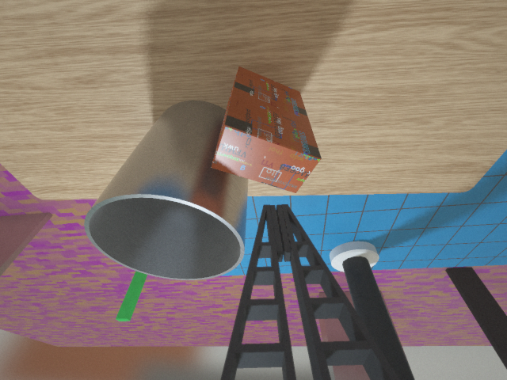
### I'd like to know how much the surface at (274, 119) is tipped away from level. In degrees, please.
90

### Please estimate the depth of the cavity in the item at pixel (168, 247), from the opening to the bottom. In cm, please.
14

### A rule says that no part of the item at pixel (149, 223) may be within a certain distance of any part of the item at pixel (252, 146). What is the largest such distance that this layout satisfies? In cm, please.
1

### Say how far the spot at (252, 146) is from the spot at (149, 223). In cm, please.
16

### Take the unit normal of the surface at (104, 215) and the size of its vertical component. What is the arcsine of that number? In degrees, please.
0

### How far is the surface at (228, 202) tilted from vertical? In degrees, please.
0

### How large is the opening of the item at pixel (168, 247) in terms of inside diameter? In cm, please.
12

